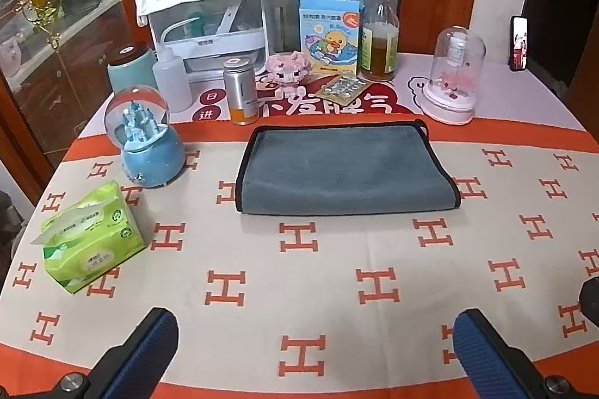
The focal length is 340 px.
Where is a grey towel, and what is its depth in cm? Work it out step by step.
Pixel: (345, 169)
Opposite edges: (237, 173), (441, 165)
Size in pixels = sqrt((441 - 237)^2 + (173 - 165)^2) = 204 px
Physical size: about 29.7 cm
Distance from the camera = focal length * physical size / size in pixels = 340 * 29.7 / 204 = 49.5 cm
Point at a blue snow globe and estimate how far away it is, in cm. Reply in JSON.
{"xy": [148, 138], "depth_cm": 43.0}
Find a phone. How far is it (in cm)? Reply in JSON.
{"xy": [518, 43], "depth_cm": 69.0}
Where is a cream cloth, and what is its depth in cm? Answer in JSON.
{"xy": [369, 263], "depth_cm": 38.9}
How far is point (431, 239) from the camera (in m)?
0.409
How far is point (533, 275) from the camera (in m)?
0.367
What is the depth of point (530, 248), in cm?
39.3
